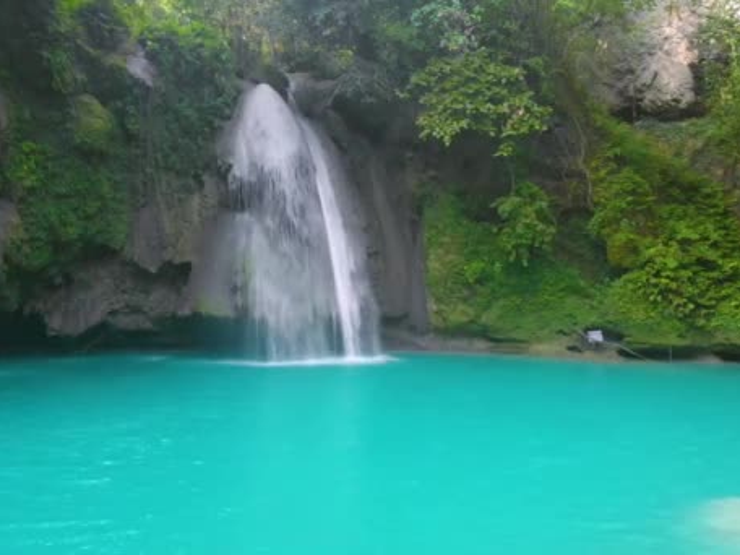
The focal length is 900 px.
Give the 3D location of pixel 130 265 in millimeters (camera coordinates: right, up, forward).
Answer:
(-3893, 198, 14902)

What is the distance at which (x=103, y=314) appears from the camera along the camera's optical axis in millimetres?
14669

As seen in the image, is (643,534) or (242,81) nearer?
(643,534)

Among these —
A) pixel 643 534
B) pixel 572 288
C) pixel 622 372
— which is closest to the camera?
pixel 643 534

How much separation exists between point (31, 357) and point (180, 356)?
232 cm

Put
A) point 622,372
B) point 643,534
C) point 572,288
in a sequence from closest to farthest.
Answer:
point 643,534, point 622,372, point 572,288

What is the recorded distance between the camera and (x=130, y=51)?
1522 cm

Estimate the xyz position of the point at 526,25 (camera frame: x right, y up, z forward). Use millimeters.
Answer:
(2887, 4653, 16524)

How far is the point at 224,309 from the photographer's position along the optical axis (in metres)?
14.9

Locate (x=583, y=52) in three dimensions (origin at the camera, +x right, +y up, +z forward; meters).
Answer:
(4.14, 4.36, 17.34)

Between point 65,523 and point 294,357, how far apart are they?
8578 millimetres

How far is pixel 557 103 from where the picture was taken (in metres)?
16.7

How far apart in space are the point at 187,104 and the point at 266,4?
3.42 meters

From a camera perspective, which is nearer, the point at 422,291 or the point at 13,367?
the point at 13,367

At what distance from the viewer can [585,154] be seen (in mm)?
16458

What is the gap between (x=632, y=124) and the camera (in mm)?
17435

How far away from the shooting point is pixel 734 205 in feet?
50.6

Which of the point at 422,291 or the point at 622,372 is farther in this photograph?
the point at 422,291

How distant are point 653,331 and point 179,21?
34.5 feet

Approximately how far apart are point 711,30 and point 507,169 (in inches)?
166

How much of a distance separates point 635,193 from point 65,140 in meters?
9.47

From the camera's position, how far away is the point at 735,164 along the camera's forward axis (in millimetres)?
15629

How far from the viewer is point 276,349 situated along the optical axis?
1481 cm
